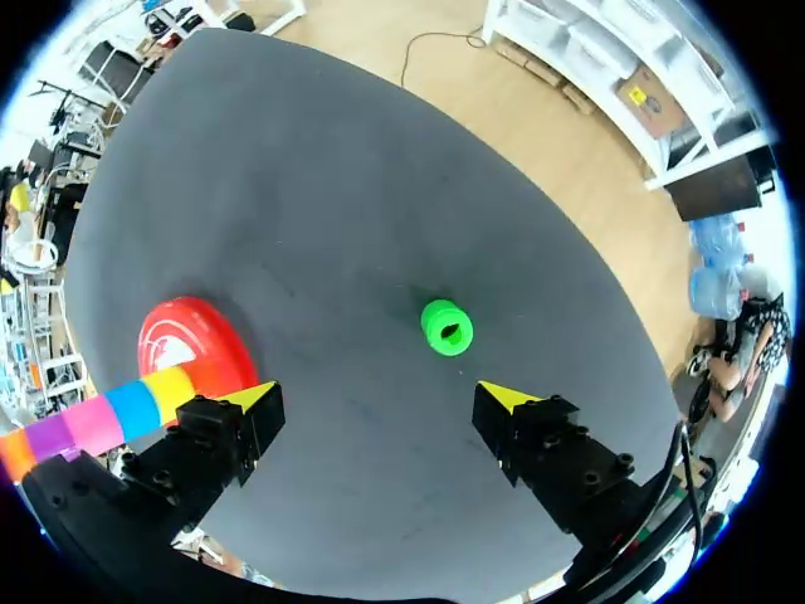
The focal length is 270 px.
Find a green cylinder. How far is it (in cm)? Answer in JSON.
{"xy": [445, 324], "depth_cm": 13.2}
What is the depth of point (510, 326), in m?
0.177
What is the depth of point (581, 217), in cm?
83.6
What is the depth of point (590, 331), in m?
0.168
